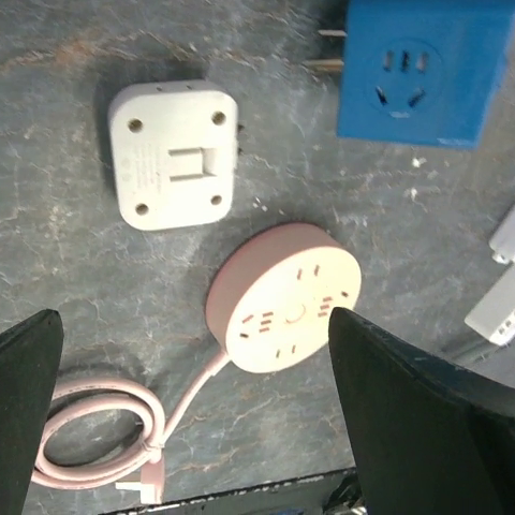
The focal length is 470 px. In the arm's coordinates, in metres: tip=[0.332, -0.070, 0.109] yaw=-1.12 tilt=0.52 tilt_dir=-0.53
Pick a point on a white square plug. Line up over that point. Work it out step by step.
White square plug: pixel (173, 157)
Where the gripper would land: (106, 193)
Gap right in the picture ~ 0.027 m
Gap up in the picture ~ 0.021 m
Picture right, in the arm's axes = (cos(yaw), sin(yaw)) = (cos(-1.12), sin(-1.12)) = (0.436, -0.900)
Picture up, in the arm's axes = (-sin(yaw), cos(yaw)) = (0.900, 0.436)
Move = gap right * picture right + gap up * picture up = 0.027 * (0.436, -0.900) + 0.021 * (0.900, 0.436) = (0.031, -0.015) m
New position = tip + move = (0.332, -0.070) + (0.031, -0.015) = (0.363, -0.085) m
Distance to move = sqrt(0.031**2 + (-0.015)**2) = 0.034 m
Lined up before the move (within 0.02 m)? 0.034 >= 0.02, so no
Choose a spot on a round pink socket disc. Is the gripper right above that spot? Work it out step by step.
Round pink socket disc: pixel (284, 310)
Where the gripper would land: (106, 193)
Gap right in the picture ~ 0.094 m
Gap up in the picture ~ -0.089 m
Picture right, in the arm's axes = (cos(yaw), sin(yaw)) = (cos(-1.12), sin(-1.12)) = (0.436, -0.900)
Picture up, in the arm's axes = (-sin(yaw), cos(yaw)) = (0.900, 0.436)
Move = gap right * picture right + gap up * picture up = 0.094 * (0.436, -0.900) + (-0.089) * (0.900, 0.436) = (-0.039, -0.123) m
New position = tip + move = (0.332, -0.070) + (-0.039, -0.123) = (0.293, -0.193) m
Distance to move = sqrt((-0.039)**2 + (-0.123)**2) = 0.129 m
Lined up (within 0.02 m)? 0.129 >= 0.02, so no
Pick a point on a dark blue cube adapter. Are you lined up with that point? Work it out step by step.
Dark blue cube adapter: pixel (424, 71)
Where the gripper would land: (106, 193)
Gap right in the picture ~ 0.116 m
Gap up in the picture ~ 0.057 m
Picture right, in the arm's axes = (cos(yaw), sin(yaw)) = (cos(-1.12), sin(-1.12)) = (0.436, -0.900)
Picture up, in the arm's axes = (-sin(yaw), cos(yaw)) = (0.900, 0.436)
Move = gap right * picture right + gap up * picture up = 0.116 * (0.436, -0.900) + 0.057 * (0.900, 0.436) = (0.102, -0.080) m
New position = tip + move = (0.332, -0.070) + (0.102, -0.080) = (0.434, -0.150) m
Distance to move = sqrt(0.102**2 + (-0.080)**2) = 0.130 m
Lined up (within 0.02 m)? 0.130 >= 0.02, so no
